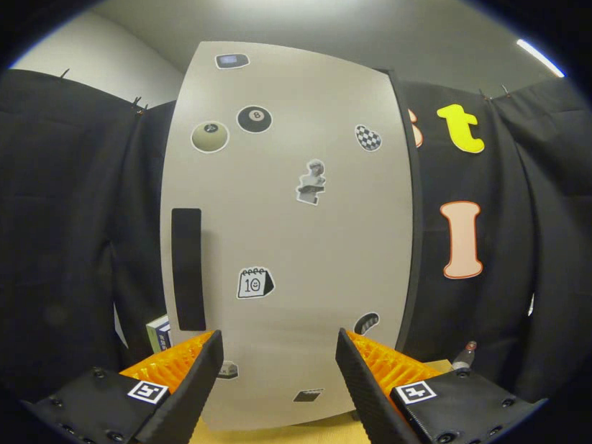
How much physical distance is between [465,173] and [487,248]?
1.069 ft

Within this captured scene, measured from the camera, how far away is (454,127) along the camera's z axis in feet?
2.378

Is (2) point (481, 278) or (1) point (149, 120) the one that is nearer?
(2) point (481, 278)

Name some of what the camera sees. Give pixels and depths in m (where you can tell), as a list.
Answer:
- black cloth wall (35,247)
- red cap (472,345)
- small box (159,332): 0.470 m

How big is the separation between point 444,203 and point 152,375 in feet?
2.926

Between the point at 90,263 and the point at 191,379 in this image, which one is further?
the point at 90,263

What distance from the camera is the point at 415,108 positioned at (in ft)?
2.566

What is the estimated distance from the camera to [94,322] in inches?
23.78

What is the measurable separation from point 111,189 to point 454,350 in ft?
5.373

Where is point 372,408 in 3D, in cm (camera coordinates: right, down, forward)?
(3.3, 8.5, 6.2)

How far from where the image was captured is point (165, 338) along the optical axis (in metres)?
0.465

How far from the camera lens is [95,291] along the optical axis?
0.654m

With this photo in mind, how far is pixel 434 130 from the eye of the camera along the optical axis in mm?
751

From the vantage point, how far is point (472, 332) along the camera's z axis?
61.2cm

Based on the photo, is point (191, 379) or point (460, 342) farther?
point (460, 342)

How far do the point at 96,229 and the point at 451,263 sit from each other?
4.532 feet

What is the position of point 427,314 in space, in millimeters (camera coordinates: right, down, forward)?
(477, 363, 687)

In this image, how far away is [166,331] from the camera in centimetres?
46.6
